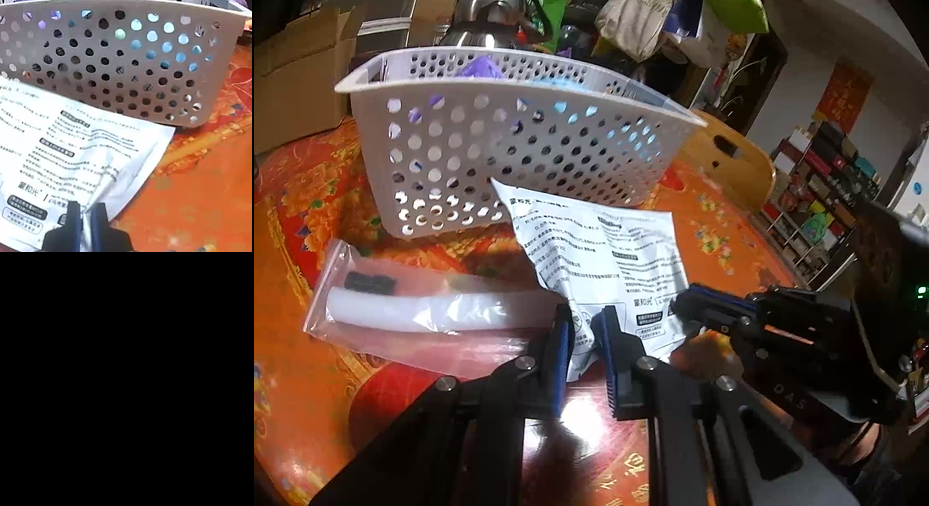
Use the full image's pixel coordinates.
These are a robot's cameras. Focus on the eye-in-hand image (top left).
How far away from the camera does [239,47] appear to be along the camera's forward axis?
0.473 meters

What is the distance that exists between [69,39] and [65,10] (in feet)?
0.077

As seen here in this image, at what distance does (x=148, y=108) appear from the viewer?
218 mm

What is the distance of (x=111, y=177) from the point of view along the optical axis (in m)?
0.142

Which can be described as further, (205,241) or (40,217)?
(205,241)

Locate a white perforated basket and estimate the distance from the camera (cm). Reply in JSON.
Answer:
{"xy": [87, 58], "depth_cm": 18.4}

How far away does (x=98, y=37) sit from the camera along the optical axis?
0.172 meters

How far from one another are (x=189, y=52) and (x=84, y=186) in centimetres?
12.2

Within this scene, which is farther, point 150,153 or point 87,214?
point 150,153

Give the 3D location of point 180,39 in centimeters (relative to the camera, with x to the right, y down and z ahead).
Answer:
(4.1, -6.3, 16.9)

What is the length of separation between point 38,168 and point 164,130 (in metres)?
0.087

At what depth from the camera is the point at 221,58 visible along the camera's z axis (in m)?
0.180

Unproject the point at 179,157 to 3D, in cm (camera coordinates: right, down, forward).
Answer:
(4.7, 2.7, 21.2)

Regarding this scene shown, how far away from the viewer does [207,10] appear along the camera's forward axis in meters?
0.150

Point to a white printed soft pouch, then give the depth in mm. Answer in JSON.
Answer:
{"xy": [63, 158], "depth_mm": 150}

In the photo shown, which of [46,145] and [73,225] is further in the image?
[46,145]

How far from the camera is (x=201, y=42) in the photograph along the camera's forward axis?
0.170m

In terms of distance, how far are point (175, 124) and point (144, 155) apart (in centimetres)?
8.4

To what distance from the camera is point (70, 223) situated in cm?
10.4
